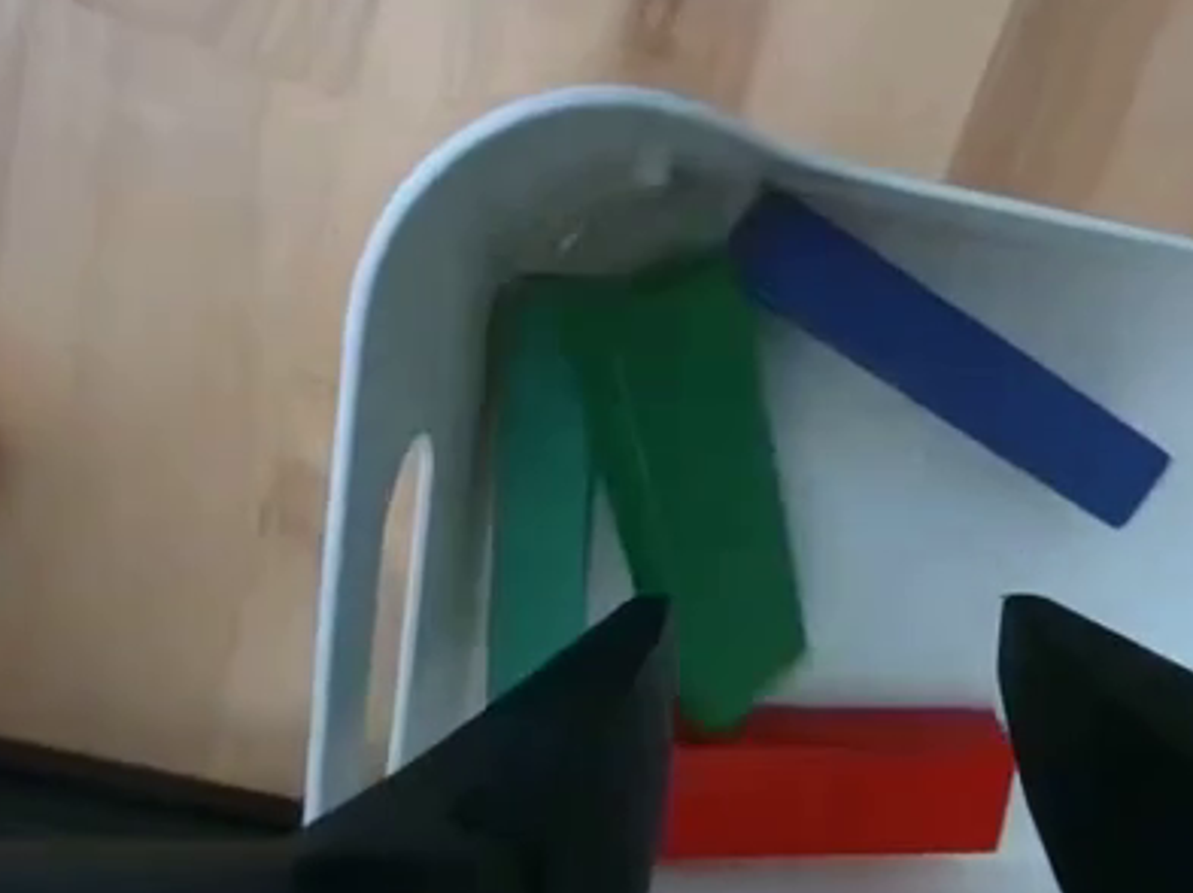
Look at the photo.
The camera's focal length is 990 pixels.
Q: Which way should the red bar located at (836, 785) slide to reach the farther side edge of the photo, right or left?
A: left
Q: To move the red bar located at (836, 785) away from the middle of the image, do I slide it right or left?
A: right
